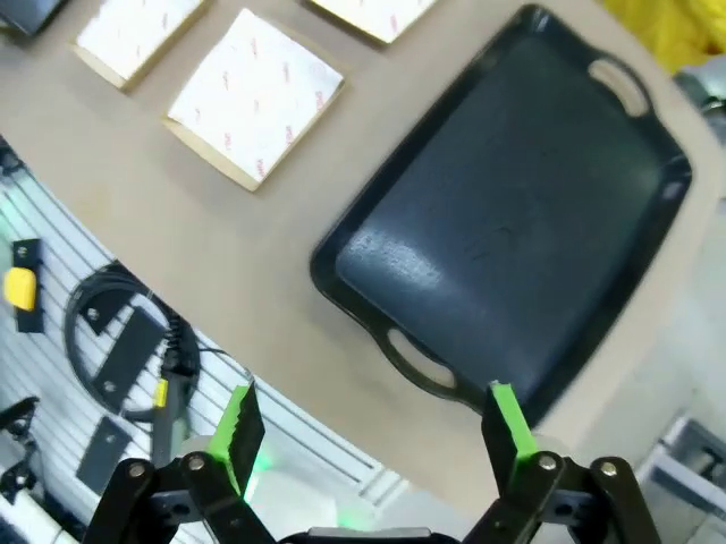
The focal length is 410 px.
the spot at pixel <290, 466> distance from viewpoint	0.540 meters
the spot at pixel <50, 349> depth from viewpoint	0.513 meters
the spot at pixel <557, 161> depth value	0.385 meters
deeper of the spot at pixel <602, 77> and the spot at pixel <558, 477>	the spot at pixel <602, 77>
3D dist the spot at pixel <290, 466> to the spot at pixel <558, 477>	0.529 meters
